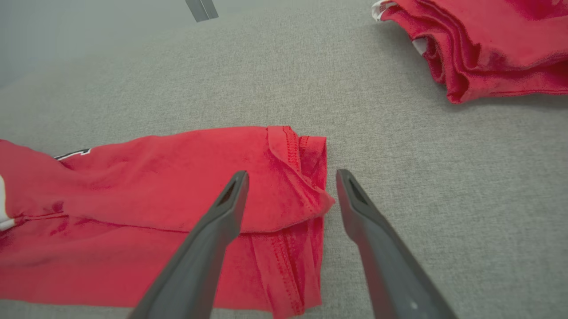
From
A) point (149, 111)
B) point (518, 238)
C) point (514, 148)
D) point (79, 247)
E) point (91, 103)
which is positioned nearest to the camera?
point (518, 238)

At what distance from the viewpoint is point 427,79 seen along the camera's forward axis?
188 millimetres

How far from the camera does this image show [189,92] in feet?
0.786

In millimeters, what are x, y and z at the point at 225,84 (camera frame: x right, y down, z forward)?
(-63, -82, 235)

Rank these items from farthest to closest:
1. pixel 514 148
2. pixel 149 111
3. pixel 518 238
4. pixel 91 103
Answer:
pixel 91 103
pixel 149 111
pixel 514 148
pixel 518 238

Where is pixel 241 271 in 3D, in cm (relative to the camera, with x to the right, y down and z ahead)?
(-2.7, 7.2, 14.1)

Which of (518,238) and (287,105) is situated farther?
(287,105)

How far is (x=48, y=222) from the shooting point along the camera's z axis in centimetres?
18.5

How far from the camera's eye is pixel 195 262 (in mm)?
64

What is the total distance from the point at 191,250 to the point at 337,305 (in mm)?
104

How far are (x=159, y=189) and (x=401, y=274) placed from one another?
171 millimetres

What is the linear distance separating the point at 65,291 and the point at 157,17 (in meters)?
0.763

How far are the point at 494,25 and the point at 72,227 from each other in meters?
0.374

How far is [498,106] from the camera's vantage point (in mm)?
161

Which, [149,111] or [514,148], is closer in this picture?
[514,148]

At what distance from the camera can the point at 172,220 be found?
0.156 metres

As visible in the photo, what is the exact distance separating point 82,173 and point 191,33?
0.252 m

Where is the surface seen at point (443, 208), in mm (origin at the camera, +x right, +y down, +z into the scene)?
(102, 31, 138)

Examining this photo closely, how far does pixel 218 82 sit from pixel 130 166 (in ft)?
0.399

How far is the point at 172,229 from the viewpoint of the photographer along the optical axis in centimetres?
15.5

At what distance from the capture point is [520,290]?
4.41 inches

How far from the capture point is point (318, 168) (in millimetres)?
158

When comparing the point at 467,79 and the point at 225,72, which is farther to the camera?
the point at 225,72
